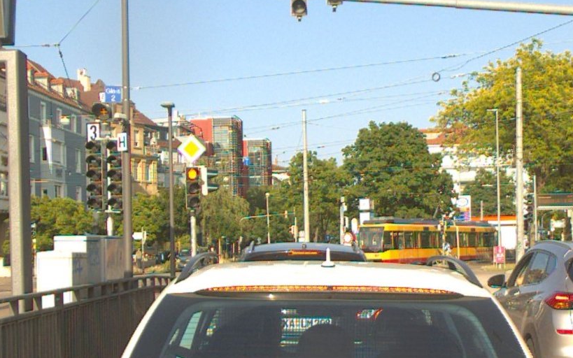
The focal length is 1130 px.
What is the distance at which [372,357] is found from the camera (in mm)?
3361

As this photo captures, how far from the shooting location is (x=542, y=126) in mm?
67449

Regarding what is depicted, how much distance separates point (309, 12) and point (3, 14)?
11.0 m

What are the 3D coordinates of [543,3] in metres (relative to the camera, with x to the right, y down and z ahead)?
(4.41, -2.85, 19.41)

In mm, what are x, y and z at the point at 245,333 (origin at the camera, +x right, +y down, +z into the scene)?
(-129, 471, 3585)

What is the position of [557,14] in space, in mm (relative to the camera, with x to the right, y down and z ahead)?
(4642, -2675, 19326)

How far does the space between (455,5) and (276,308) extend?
1632cm

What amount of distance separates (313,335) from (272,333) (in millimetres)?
150

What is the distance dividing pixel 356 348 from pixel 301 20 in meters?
15.7

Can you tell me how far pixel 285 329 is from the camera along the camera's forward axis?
348 cm

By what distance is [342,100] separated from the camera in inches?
2303

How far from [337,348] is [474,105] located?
67.6 m

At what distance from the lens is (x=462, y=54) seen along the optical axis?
1200 inches

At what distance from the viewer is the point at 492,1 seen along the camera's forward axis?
19207 mm

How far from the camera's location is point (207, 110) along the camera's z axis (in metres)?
22.9

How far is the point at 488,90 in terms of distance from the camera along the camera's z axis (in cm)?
7473

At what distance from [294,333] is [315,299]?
0.22 metres

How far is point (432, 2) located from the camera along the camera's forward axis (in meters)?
19.4
